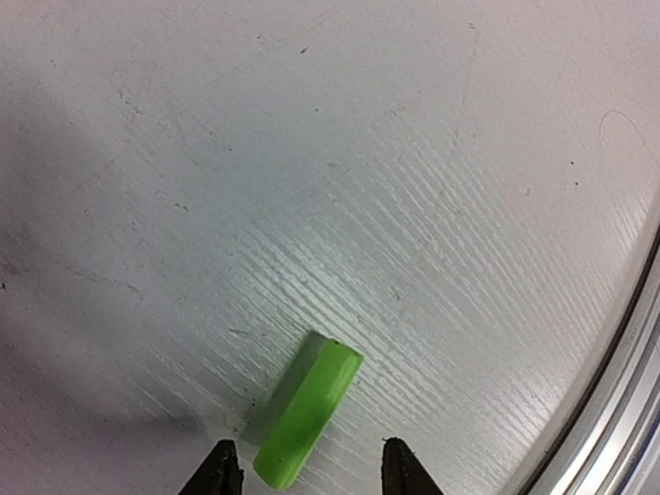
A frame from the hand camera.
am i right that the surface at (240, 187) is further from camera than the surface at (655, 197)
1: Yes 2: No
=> 2: No
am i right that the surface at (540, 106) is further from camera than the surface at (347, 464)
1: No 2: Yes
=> 2: Yes
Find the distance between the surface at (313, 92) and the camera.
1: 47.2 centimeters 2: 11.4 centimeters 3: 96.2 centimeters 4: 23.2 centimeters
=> 2: 11.4 centimeters
